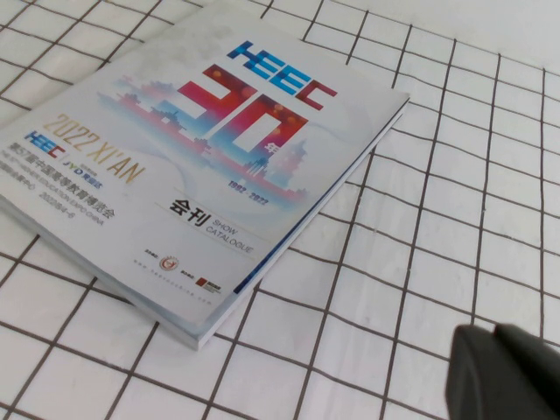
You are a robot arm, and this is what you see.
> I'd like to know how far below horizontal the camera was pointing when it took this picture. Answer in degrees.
roughly 52 degrees
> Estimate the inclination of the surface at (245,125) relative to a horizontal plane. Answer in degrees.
roughly 1 degree
